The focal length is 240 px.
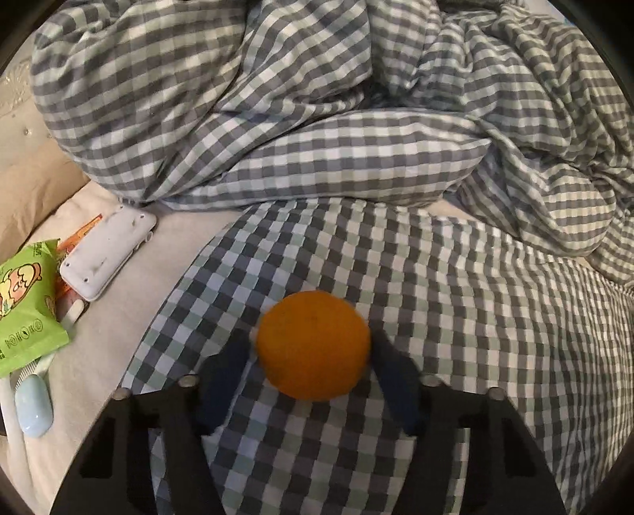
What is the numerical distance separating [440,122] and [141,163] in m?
0.238

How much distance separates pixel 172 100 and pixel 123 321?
0.526 ft

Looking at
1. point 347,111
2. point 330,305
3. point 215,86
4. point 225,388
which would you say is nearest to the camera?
point 225,388

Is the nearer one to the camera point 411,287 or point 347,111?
point 411,287

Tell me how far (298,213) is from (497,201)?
19.6 cm

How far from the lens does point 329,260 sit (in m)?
0.165

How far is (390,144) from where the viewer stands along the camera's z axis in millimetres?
159

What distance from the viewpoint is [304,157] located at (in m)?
0.171

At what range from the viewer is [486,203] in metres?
0.193

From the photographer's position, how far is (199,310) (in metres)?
0.132

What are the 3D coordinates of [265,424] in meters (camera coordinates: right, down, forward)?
(-0.021, 0.075, 0.103)

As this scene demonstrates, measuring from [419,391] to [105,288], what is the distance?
9.21 inches

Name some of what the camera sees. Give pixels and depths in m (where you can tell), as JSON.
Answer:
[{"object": "flat checked sheet", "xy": [456, 317], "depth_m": 0.138}, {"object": "heaped checked duvet", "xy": [317, 119], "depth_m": 0.174}, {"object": "green snack packet", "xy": [26, 305]}, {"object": "white case", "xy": [109, 254], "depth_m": 0.165}]

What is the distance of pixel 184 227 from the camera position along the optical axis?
20.3 cm

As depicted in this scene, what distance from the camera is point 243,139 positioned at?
16.5 centimetres

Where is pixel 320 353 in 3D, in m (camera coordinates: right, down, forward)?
(0.005, 0.034, 0.098)

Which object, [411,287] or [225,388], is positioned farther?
[411,287]

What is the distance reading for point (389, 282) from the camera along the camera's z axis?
0.158 meters
